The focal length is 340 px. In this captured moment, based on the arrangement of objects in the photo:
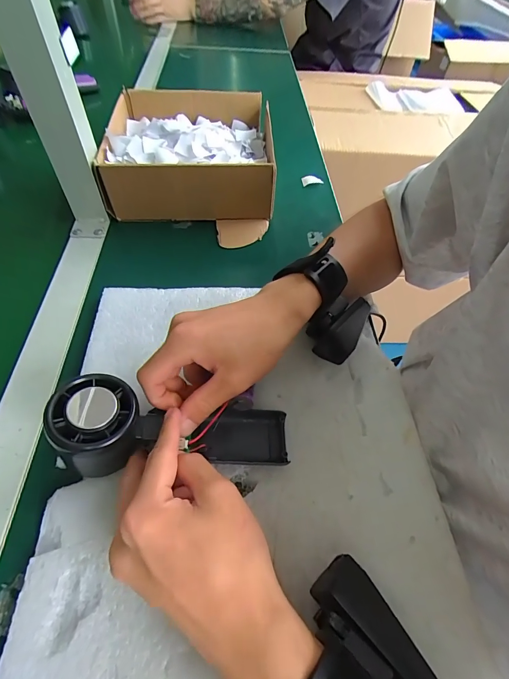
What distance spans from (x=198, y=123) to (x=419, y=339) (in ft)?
1.402

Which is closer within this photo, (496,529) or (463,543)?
(496,529)

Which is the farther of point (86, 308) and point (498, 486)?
point (86, 308)

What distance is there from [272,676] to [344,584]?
0.238 ft

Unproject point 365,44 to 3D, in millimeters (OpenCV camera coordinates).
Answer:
(360, -959, 1114)

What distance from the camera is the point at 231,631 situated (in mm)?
154

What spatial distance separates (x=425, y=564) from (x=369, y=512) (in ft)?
0.145

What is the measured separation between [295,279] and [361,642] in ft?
0.750

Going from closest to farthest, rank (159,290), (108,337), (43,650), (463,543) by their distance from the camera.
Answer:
(43,650) < (463,543) < (108,337) < (159,290)

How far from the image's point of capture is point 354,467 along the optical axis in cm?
26.1

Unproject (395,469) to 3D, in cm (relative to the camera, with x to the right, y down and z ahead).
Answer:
(10.7, 9.9, 25.9)

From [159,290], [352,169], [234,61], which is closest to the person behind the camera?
[159,290]

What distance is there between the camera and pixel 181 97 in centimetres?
48.9

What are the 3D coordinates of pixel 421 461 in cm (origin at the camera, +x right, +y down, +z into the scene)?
(12.8, 9.4, 26.3)

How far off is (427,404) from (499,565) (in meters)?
0.111

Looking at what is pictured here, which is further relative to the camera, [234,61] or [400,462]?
[234,61]

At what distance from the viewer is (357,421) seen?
0.928 ft

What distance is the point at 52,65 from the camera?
0.978 feet

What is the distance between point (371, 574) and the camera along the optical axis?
22.0 cm

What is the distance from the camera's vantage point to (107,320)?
0.327m

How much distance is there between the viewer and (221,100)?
50.2 centimetres

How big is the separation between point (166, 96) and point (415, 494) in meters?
0.571

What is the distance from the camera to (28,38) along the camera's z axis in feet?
0.930
